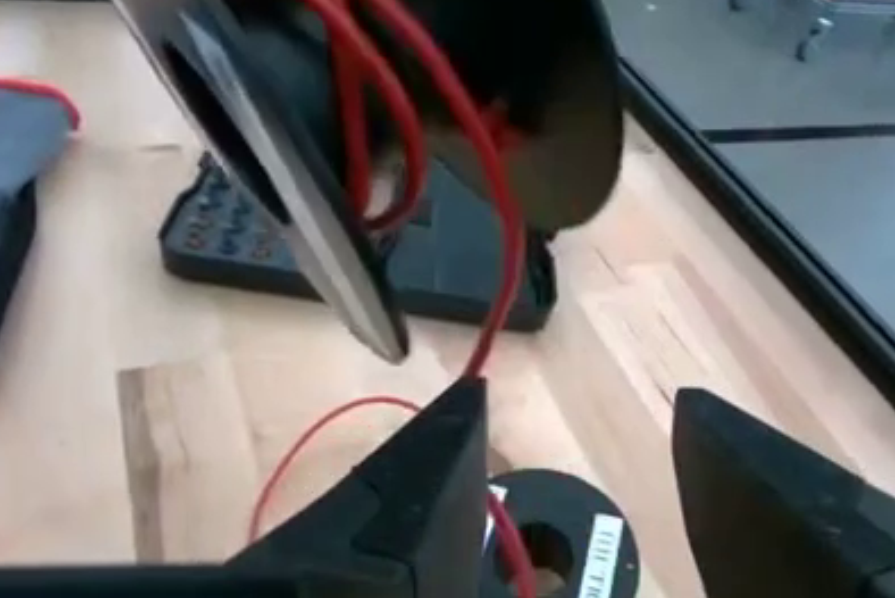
If this image were rotated 180 degrees, which side of the gripper would the black block at (444, 271) be on, left or right?
right
Shifting the gripper to the camera's left: is that moving closer to the black block at (444, 271)?
yes
Does `assert z(the small black disc at (548, 571)) >= z(the black block at (444, 271))` pass, with z the distance along the camera's optical axis?
no
